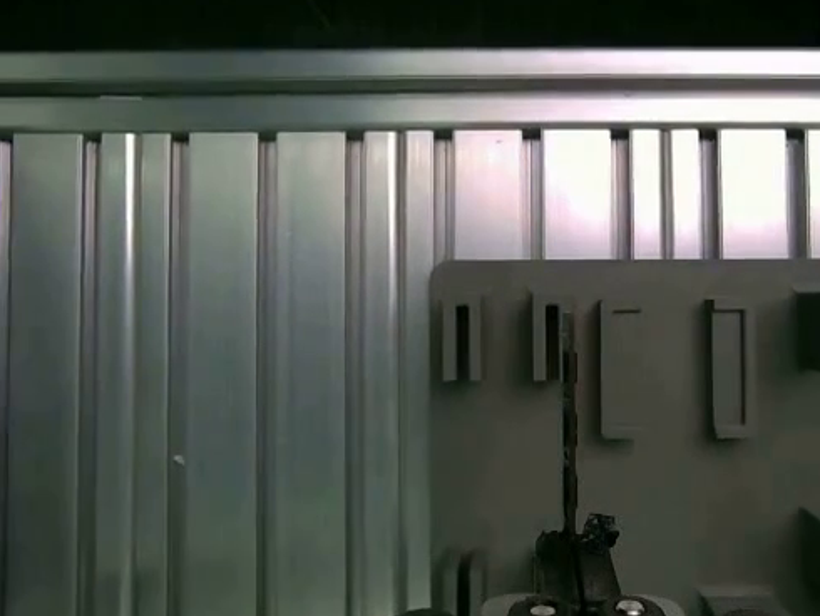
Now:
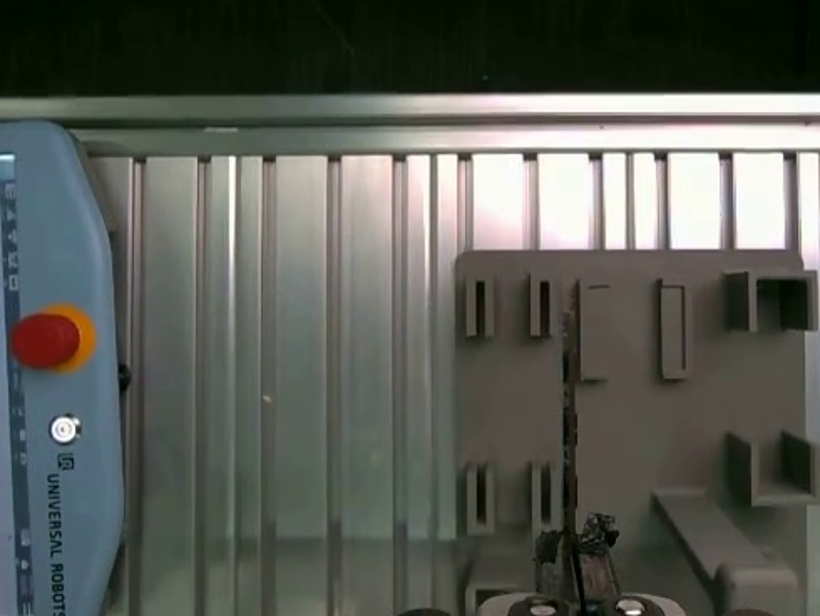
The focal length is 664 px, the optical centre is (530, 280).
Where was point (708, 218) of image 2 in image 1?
[771, 217]
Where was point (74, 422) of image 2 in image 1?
out of view
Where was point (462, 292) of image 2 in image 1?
[439, 318]
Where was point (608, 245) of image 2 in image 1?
[637, 253]
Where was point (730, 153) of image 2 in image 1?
[801, 129]
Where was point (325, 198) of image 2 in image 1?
[255, 189]
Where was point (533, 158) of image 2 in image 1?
[535, 135]
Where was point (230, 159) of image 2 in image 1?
[126, 138]
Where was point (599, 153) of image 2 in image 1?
[625, 129]
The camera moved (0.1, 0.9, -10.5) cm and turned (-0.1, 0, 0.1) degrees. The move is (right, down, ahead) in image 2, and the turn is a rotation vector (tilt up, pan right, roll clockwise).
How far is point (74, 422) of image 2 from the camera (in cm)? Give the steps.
Match in image 1: out of view, so can't triangulate
Estimated depth ≈ 35.8 cm
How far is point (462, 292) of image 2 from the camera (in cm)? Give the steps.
Match in image 1: (439, 318)
Lens distortion: small
Corrected for the turn = (439, 318) rotated by (0.1, 0, -0.1) degrees = (439, 317)
Shift in y = 317 - 292 = 25 px
Pixels from centre = 317 - 280 = 37 px
Depth = (focal length × move down - pixels from centre × move ahead) / shift = (664 × 0.9 - 37 × (-10.5)) / 25 = (597.6 - (-388.5)) / 25 = 986.1 / 25 = 39.4 cm
